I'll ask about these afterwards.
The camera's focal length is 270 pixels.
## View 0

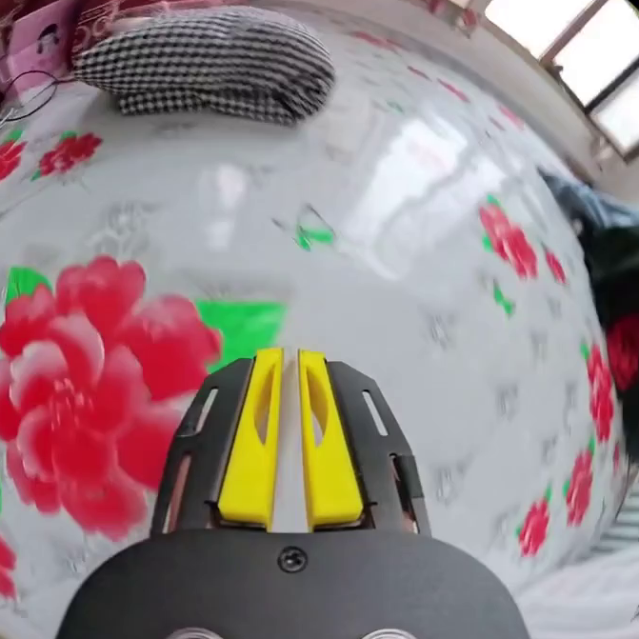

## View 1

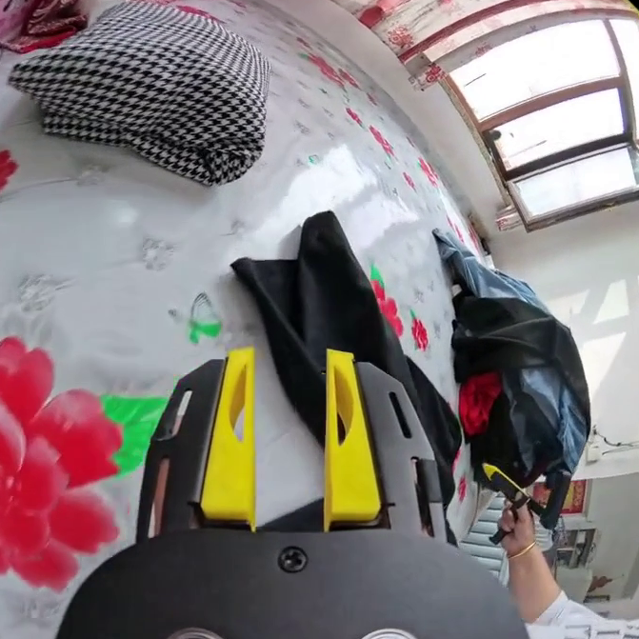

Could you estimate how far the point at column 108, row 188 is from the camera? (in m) About 0.207m from the camera.
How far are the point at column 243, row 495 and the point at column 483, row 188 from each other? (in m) Close to 2.377m.
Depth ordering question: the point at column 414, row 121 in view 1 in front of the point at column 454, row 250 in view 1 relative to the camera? No
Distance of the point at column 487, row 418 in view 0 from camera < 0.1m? No
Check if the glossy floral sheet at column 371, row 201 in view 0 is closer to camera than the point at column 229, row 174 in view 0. No
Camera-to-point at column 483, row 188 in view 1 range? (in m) 1.747m from the camera.
